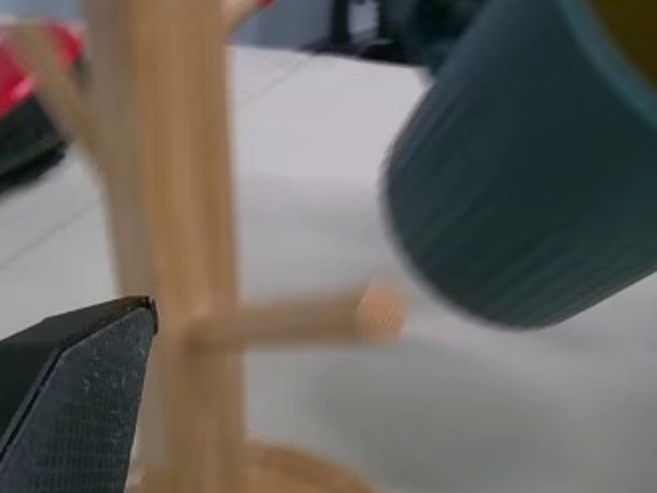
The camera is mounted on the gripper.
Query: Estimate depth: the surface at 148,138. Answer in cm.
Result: About 15.4 centimetres.
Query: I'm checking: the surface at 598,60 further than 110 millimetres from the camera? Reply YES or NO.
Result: YES.
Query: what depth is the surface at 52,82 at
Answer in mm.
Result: About 162 millimetres.
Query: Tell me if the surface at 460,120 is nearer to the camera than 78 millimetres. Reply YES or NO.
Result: NO.
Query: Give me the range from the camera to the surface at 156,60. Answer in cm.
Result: About 15.0 centimetres.
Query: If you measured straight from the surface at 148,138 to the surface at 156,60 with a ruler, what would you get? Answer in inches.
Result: About 0.6 inches.
